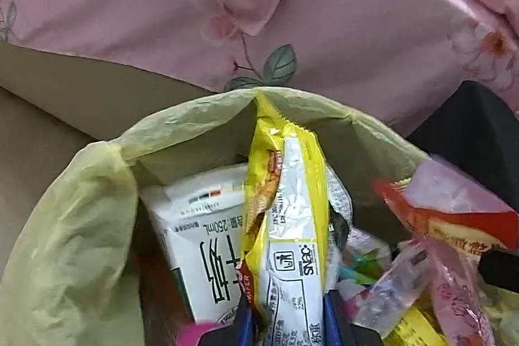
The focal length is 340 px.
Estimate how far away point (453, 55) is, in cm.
32.9
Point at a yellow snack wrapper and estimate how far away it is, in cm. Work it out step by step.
Position in the image: (288, 212)
Edges: (244, 260), (326, 259)
Size in the image = √((326 − 244)² + (260 − 259)²) = 82 px
Physical size ≈ 2.9 cm
Distance = focal length × physical size ÷ size in the image = 340 × 2.9 ÷ 82 = 12.0 cm
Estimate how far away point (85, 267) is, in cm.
9.8
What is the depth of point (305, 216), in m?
0.125
